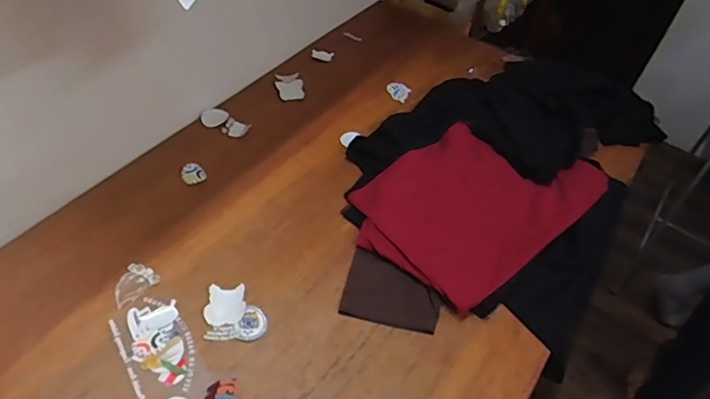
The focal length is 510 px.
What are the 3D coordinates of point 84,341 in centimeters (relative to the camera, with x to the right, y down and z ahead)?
(-44.1, 23.1, 83.9)

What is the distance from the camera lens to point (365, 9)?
1.60m

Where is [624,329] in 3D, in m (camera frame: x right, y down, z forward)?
(0.950, 0.460, 1.817)

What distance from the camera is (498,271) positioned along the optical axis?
0.97 metres

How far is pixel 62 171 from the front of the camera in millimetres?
1016

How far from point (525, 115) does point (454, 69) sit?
29.5 centimetres

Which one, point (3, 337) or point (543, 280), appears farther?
point (543, 280)

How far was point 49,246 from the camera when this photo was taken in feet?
3.17

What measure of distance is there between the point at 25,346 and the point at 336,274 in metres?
0.52

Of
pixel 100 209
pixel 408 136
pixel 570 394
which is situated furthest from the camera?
pixel 570 394

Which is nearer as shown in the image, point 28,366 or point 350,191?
point 28,366

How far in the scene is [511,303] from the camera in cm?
114.5

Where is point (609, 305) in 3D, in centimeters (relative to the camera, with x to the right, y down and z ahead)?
(91.8, 38.3, 185.5)

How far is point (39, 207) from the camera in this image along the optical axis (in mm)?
1010

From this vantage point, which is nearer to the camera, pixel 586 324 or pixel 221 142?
pixel 221 142

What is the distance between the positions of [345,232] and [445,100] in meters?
0.41

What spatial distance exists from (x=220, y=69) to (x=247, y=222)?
1.452 feet

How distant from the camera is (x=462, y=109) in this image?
116.9cm

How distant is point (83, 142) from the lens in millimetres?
1027

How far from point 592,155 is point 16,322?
120.8 centimetres

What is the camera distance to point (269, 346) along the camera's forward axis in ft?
2.83

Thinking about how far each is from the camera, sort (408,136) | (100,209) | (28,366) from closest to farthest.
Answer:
(28,366) < (100,209) < (408,136)

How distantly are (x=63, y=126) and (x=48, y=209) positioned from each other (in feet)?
0.56
